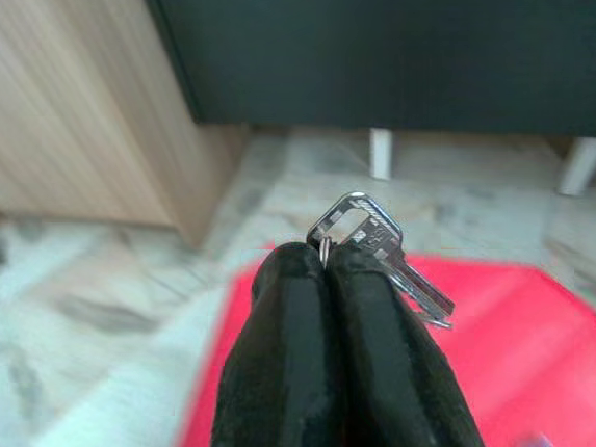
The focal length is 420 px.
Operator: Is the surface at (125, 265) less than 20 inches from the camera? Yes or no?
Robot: no
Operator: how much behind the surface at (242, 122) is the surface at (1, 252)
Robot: around 6.7 inches
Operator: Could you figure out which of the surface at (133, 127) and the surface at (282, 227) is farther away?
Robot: the surface at (282, 227)
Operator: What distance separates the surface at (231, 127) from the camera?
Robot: around 39.7 inches
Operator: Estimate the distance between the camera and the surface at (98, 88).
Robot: around 24.4 inches
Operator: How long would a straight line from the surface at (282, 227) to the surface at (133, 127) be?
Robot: around 15.0 inches
